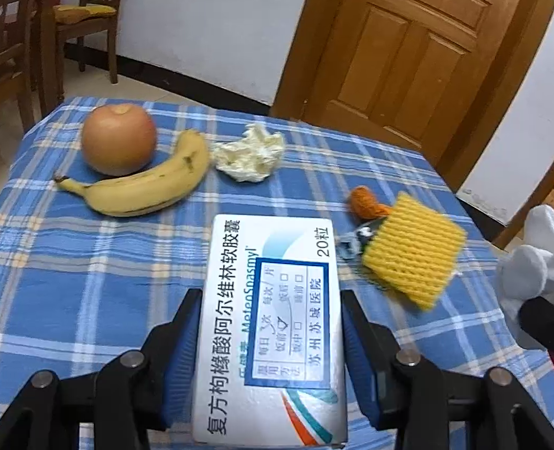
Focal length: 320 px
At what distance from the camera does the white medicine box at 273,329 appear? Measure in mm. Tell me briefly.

103 millimeters, roughly.

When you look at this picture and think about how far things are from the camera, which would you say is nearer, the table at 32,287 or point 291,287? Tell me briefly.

Point 291,287.

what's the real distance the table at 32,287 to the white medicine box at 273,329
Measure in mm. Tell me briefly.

roughly 180 millimeters

